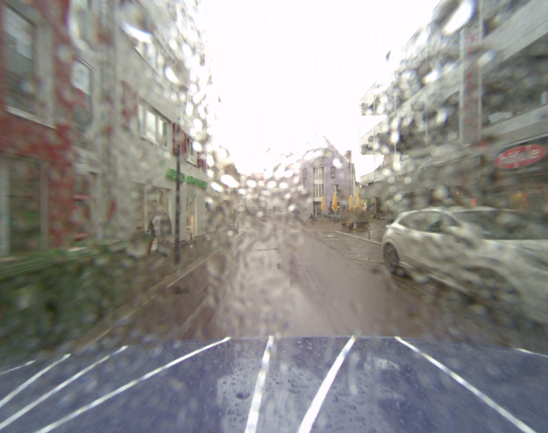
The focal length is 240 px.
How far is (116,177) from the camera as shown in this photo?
6.57 metres

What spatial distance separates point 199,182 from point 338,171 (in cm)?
3021

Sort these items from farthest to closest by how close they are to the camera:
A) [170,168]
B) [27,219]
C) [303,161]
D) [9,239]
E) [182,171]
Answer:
[303,161] > [182,171] > [170,168] > [27,219] > [9,239]

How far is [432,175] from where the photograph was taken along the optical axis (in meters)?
11.4

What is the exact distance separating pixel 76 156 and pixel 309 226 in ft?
66.1

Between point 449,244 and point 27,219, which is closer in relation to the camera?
point 449,244

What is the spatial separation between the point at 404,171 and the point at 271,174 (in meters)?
47.3

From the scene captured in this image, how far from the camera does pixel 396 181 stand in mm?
14772

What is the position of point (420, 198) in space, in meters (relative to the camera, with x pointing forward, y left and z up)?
(15.95, -9.48, 1.18)

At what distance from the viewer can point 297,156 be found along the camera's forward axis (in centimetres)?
4029

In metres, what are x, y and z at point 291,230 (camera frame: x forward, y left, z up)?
(20.11, -1.47, -1.11)

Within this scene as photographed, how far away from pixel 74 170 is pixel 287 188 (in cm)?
5561

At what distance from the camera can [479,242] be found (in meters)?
3.51

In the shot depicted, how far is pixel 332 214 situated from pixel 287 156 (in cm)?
3176

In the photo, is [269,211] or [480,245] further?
[269,211]

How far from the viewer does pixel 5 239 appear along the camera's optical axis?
13.9ft

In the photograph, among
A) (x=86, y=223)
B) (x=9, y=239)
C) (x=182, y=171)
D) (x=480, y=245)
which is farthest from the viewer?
(x=182, y=171)

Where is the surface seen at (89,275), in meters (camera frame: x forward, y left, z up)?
(3.09, 2.34, -0.74)

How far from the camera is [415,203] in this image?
17.8 m

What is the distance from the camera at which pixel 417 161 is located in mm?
13744

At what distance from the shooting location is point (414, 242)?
4809 mm

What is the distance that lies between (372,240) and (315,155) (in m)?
29.7

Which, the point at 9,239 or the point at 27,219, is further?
the point at 27,219
